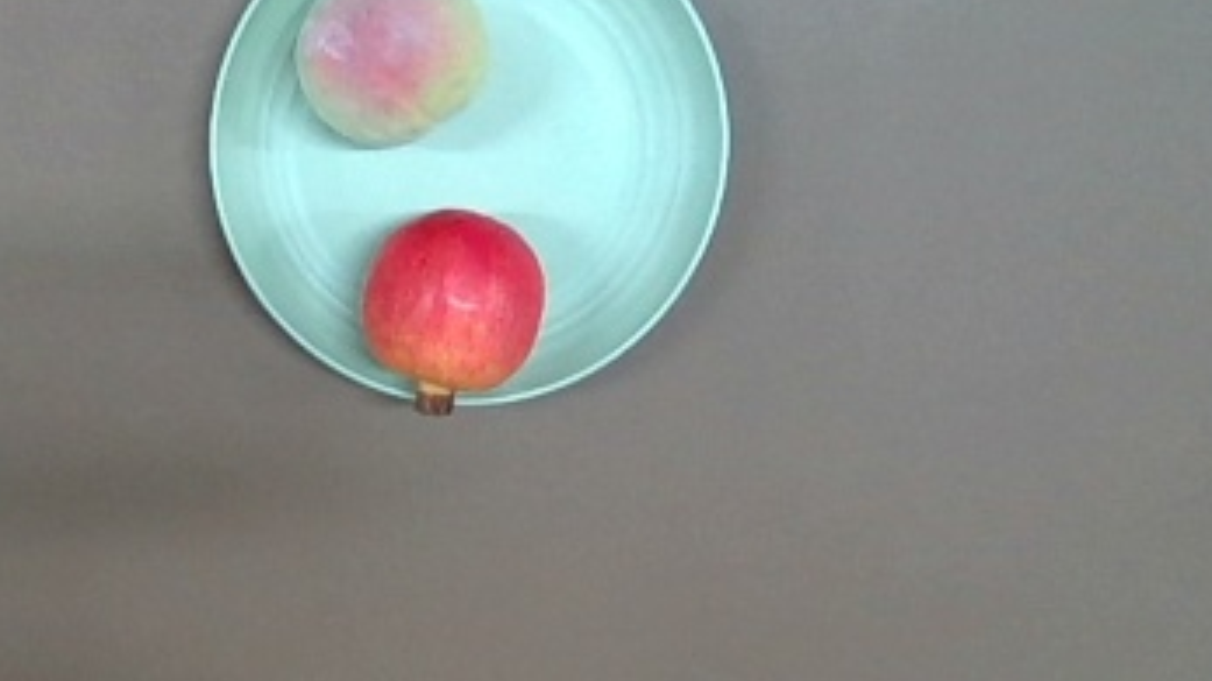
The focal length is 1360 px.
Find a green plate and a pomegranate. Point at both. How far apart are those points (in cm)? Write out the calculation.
Green plate: at (595, 137), depth ≈ 59.8 cm
Pomegranate: at (455, 288), depth ≈ 55.1 cm
Difference in the image plane ≈ 9.5 cm
Depth difference = 59.8 - 55.1 = 4.7 cm
Straight-line distance = sqrt(difference in the image plane^2 + depth difference^2) = sqrt(9.5^2 + 4.7^2) = 10.6 cm
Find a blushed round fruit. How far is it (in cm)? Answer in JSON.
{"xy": [392, 50], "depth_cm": 53.1}
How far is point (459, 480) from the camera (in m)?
0.645
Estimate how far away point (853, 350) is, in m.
0.627
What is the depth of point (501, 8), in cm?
58.5
